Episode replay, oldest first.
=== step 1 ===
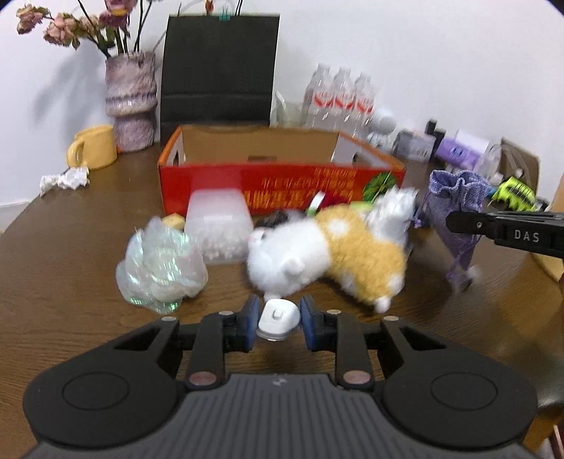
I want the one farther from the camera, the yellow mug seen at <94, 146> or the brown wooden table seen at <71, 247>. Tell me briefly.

The yellow mug is farther.

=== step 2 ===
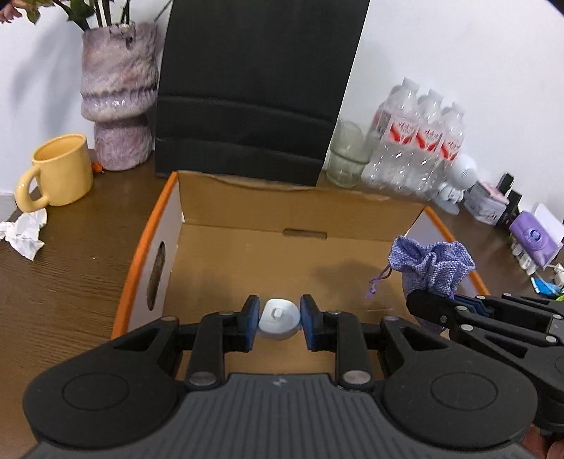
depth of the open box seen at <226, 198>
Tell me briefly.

Maybe 294 mm.

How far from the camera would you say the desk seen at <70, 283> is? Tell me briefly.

Roughly 209 mm from the viewpoint.

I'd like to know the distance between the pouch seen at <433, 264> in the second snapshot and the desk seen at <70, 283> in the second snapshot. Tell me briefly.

328 mm

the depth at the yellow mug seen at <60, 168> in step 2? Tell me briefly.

About 254 mm.

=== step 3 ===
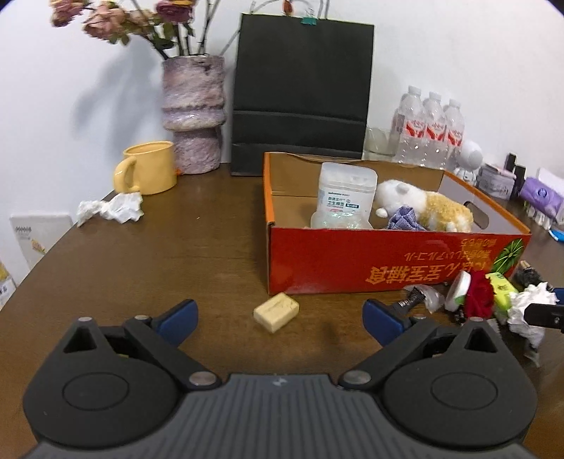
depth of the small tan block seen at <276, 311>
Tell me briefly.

Looks like 201 mm.

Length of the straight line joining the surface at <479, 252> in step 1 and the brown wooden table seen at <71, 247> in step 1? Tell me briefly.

About 559 mm apart.

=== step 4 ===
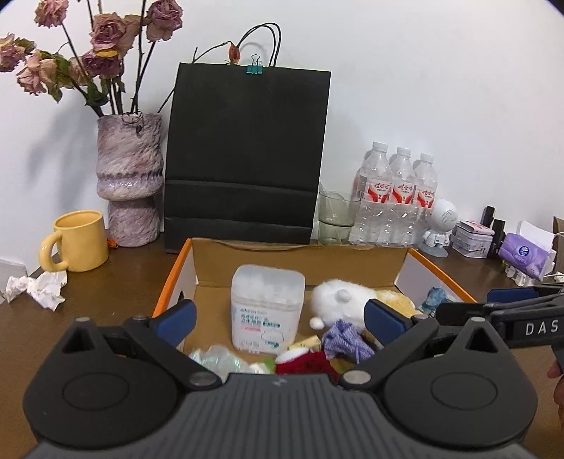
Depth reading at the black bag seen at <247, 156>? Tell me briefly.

Maybe 402 mm.

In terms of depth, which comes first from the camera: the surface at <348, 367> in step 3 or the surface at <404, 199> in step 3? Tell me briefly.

The nearer one is the surface at <348, 367> in step 3.

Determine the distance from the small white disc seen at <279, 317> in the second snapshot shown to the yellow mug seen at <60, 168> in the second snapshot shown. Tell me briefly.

Somewhere around 347 mm.

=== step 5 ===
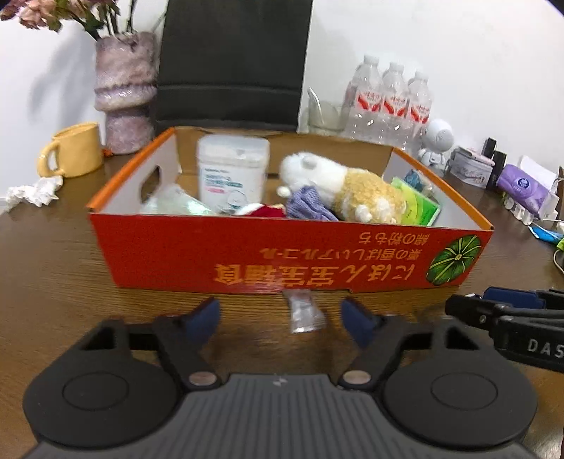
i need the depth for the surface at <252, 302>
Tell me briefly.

Around 191 mm.

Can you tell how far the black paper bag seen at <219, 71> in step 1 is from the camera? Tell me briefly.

Estimated at 485 mm.

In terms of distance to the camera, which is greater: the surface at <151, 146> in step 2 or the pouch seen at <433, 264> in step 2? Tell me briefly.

Probably the surface at <151, 146> in step 2.

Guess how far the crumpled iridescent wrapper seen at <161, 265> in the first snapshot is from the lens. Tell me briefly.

The depth is 175 mm.

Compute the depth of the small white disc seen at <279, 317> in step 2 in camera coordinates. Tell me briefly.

Maybe 129 mm.

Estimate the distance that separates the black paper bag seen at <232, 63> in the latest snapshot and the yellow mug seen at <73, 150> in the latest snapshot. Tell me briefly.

About 302 mm.

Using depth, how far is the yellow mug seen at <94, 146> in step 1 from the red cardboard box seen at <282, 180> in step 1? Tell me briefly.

About 417 mm, straight-line.

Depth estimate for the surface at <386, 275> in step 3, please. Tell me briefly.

The depth is 226 mm.

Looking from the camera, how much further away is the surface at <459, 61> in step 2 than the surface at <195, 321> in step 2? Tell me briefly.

Roughly 128 mm.

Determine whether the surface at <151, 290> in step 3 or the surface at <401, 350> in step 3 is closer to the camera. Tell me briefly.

Pretty sure it's the surface at <401, 350> in step 3.

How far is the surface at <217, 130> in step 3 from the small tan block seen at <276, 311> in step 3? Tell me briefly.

About 437 mm, straight-line.

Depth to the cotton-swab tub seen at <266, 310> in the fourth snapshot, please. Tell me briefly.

The cotton-swab tub seen at <266, 310> in the fourth snapshot sits about 226 mm away.

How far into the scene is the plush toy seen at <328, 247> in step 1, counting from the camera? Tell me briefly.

That's 219 mm.

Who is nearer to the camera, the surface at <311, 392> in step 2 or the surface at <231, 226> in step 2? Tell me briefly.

The nearer one is the surface at <311, 392> in step 2.

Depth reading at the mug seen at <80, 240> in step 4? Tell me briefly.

320 mm.

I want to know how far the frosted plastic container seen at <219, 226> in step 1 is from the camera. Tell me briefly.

Depth: 234 mm.

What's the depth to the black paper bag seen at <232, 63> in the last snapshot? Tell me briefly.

Depth: 363 mm.

